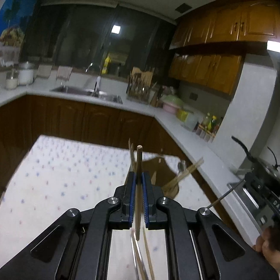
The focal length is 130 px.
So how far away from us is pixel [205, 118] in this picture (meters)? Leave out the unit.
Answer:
1.249
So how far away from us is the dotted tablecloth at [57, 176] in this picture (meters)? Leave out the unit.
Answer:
0.380
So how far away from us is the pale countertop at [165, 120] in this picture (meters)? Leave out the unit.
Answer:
1.272
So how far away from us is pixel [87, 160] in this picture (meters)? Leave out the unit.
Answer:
0.513
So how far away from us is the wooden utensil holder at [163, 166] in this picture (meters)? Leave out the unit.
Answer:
0.370
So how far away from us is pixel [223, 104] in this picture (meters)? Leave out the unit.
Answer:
1.142
